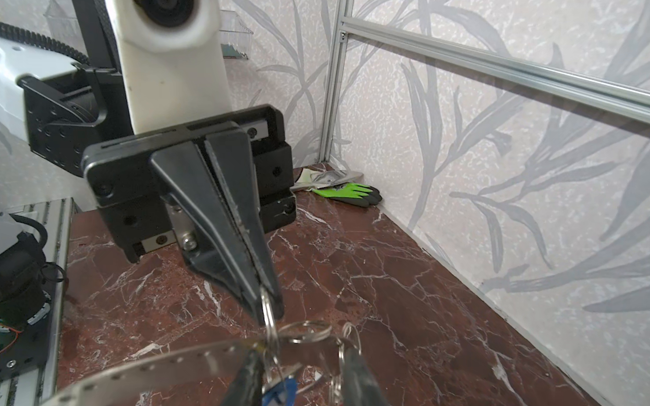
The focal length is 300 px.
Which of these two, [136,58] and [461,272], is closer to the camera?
[136,58]

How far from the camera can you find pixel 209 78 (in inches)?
5.56

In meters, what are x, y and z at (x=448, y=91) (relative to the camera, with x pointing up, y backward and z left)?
(0.218, -0.638, -0.254)

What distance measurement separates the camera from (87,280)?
1.680 ft

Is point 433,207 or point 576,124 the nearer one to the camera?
point 576,124

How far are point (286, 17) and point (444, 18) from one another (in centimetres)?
38.0

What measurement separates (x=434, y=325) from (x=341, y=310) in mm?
167

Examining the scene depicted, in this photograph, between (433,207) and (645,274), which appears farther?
(433,207)

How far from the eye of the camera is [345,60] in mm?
867

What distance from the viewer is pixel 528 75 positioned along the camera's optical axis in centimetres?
49.4

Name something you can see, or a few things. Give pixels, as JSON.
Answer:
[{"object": "small silver split ring", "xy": [271, 324]}, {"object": "blue-headed key", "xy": [279, 402]}, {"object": "keyring", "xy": [307, 333]}]

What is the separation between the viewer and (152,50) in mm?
110

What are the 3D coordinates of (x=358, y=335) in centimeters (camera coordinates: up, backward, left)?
(-21.0, -51.9, -5.4)

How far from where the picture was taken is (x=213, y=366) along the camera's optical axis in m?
0.091

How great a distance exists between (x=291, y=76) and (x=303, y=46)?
0.082m

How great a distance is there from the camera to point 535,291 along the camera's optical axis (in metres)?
0.586

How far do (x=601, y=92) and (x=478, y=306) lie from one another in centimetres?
38.5

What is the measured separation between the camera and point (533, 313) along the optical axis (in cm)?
59.7
